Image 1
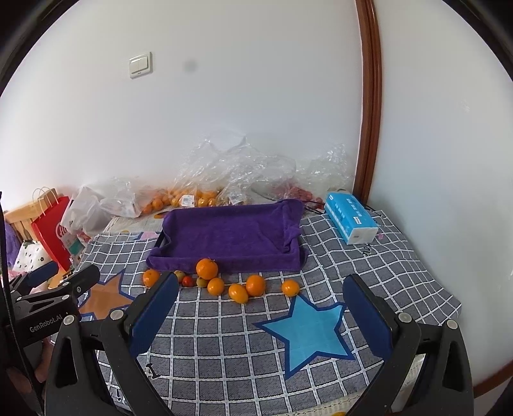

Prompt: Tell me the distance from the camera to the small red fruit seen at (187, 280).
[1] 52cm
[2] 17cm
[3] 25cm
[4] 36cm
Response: [4] 36cm

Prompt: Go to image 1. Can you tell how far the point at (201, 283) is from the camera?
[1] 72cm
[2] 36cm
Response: [2] 36cm

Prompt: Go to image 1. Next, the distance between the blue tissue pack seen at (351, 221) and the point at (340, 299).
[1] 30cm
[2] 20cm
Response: [2] 20cm

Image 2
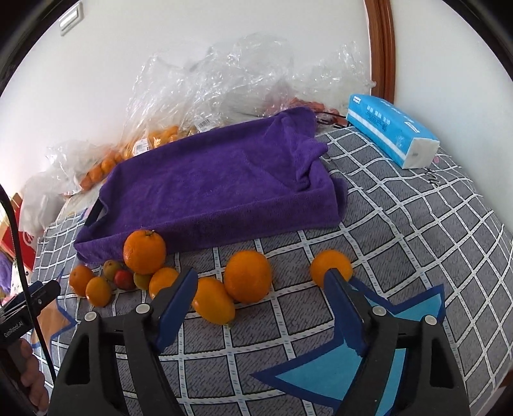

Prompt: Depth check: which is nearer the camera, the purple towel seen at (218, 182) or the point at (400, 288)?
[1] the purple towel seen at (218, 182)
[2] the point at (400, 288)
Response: [2] the point at (400, 288)

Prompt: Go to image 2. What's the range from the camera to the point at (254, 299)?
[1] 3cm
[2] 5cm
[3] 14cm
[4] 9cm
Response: [3] 14cm

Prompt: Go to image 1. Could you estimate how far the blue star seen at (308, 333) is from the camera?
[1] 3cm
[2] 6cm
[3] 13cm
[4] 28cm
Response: [4] 28cm

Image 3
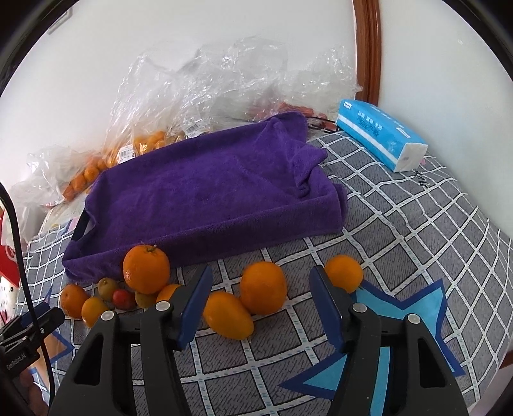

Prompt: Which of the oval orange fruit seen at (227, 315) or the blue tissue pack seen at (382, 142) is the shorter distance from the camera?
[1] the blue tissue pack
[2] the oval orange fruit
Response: [2] the oval orange fruit

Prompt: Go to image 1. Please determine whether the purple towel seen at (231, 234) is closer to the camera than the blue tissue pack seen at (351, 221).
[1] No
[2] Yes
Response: [1] No

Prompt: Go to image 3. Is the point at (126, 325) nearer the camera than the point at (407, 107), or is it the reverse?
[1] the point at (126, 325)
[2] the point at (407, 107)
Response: [1] the point at (126, 325)

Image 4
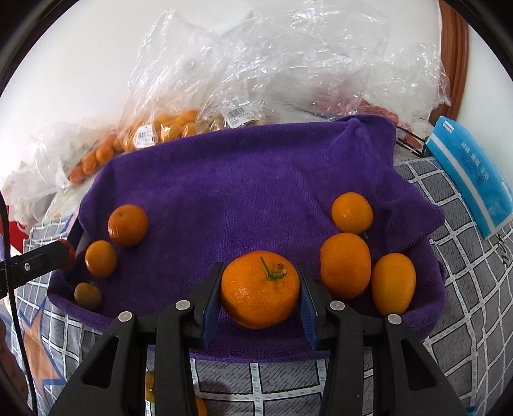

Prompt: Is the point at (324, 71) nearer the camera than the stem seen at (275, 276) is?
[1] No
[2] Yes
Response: [1] No

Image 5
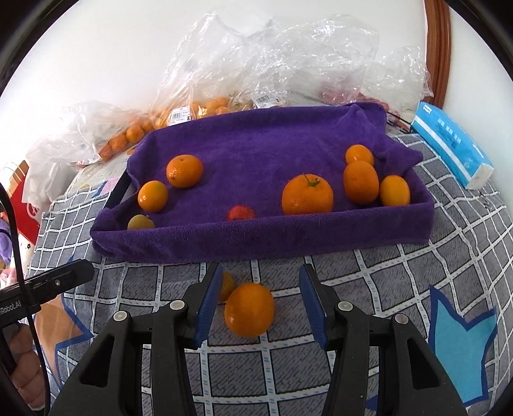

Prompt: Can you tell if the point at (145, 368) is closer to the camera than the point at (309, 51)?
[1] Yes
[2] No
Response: [1] Yes

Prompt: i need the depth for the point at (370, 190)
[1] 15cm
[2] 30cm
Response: [1] 15cm

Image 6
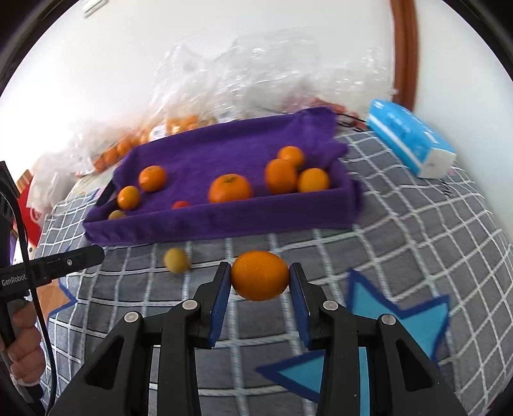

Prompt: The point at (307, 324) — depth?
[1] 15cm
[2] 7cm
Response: [2] 7cm

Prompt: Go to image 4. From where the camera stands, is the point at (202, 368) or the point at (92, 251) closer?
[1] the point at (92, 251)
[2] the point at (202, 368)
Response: [2] the point at (202, 368)

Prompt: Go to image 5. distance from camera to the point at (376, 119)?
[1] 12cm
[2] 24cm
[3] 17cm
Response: [2] 24cm

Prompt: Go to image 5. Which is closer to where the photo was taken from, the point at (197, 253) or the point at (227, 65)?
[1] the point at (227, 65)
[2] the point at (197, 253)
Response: [2] the point at (197, 253)

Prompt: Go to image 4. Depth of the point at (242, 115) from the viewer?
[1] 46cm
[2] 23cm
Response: [2] 23cm

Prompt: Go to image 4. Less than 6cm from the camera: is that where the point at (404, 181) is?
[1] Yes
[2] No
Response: [2] No

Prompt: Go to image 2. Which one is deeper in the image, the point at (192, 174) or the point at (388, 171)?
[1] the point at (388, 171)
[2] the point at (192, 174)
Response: [2] the point at (192, 174)

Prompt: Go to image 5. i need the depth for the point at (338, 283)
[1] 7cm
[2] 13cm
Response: [2] 13cm

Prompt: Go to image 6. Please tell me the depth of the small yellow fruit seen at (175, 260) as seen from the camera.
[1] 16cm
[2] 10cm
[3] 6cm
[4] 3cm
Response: [1] 16cm

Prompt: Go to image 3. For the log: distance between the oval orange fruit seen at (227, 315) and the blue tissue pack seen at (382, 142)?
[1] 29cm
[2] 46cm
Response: [1] 29cm

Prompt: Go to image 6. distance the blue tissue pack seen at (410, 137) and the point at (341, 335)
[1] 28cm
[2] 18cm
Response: [1] 28cm

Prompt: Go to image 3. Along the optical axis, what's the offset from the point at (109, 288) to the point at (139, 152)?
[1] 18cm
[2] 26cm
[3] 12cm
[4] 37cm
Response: [1] 18cm

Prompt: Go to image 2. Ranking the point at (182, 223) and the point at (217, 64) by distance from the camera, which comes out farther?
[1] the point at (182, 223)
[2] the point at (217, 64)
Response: [2] the point at (217, 64)

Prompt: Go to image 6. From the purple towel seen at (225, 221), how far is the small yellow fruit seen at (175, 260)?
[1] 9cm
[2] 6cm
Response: [2] 6cm

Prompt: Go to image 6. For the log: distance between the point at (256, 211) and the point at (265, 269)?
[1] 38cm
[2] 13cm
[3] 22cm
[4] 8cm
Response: [4] 8cm

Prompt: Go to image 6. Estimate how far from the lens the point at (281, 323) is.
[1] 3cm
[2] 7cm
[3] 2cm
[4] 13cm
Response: [4] 13cm

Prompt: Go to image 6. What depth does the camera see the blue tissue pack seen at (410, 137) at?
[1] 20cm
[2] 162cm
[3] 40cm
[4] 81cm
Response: [1] 20cm

